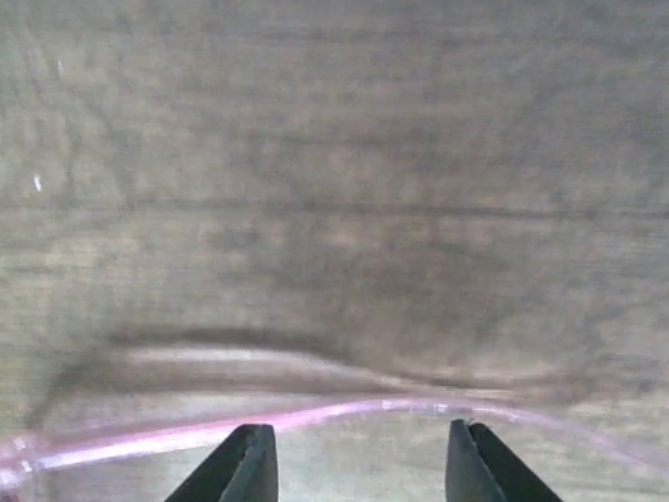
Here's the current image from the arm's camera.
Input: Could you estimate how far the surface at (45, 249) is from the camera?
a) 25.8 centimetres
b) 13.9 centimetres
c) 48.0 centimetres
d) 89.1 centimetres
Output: b
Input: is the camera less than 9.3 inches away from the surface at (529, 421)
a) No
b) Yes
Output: b
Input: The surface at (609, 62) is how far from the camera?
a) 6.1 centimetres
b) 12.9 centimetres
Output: b
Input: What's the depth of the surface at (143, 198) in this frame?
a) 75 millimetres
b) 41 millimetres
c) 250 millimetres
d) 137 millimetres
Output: d
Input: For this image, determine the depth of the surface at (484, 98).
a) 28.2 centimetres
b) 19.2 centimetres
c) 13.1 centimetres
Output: c
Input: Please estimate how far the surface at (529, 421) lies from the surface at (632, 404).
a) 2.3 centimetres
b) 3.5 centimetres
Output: a
